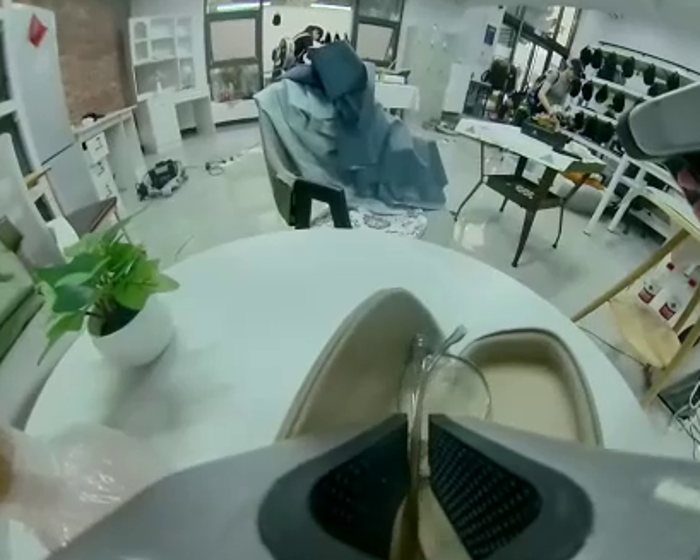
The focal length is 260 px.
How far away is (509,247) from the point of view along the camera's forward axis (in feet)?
4.719

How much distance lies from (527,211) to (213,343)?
1.470 metres

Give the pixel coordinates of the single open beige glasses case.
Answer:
(351, 362)

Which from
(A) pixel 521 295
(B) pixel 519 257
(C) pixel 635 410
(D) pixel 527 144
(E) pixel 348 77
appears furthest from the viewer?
(B) pixel 519 257

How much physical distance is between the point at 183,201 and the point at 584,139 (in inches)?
158.08

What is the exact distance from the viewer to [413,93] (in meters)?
2.072

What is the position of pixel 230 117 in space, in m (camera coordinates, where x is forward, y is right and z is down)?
(3.621, -1.935, -2.453)

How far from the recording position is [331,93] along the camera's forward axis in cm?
60.0

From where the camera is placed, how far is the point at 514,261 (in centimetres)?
129.6

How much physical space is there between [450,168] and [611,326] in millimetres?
2006

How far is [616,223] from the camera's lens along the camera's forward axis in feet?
5.203

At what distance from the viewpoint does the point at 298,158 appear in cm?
65.0

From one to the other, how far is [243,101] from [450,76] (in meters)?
3.331

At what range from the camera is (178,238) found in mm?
1464

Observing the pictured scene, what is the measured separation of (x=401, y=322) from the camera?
5.41 inches

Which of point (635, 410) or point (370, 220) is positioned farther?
point (370, 220)

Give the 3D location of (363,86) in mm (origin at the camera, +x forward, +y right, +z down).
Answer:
(593, 13, -504)

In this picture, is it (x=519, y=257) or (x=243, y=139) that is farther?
(x=243, y=139)
